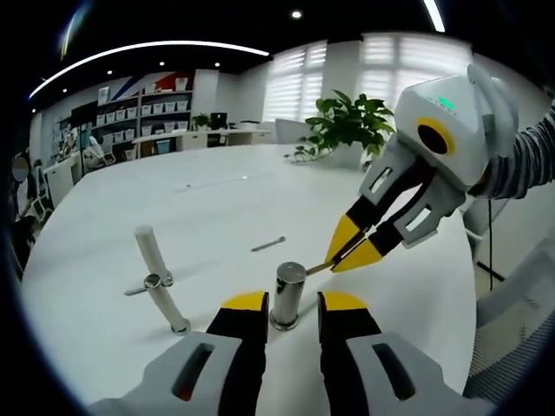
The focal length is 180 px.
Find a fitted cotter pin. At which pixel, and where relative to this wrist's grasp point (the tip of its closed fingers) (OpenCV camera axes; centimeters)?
[140, 289], offset (-15.9, 2.2, 1.7)

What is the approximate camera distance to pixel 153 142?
3.330 m

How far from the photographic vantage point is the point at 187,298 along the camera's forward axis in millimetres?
145

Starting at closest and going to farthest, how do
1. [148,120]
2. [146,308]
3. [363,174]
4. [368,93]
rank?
[146,308] < [363,174] < [368,93] < [148,120]

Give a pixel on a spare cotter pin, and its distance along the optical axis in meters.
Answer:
(269, 244), 0.242 meters

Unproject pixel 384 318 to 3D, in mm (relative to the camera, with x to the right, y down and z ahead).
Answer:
(97, 108, 145)

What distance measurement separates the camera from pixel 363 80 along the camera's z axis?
2.002 metres

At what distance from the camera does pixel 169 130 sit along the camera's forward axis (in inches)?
141.27

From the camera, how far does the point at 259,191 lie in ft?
1.339

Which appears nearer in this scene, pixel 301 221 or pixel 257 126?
pixel 301 221

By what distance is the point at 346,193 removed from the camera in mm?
463

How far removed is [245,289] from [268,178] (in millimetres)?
366

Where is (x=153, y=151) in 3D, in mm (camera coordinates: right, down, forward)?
(-3313, -1485, 3401)

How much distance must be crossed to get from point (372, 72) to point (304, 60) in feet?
4.889

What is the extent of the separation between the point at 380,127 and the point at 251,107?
4338 millimetres

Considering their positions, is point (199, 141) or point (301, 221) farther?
point (199, 141)

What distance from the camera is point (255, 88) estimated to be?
151.60 inches

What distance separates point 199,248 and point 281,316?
143 mm

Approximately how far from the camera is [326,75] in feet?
7.908
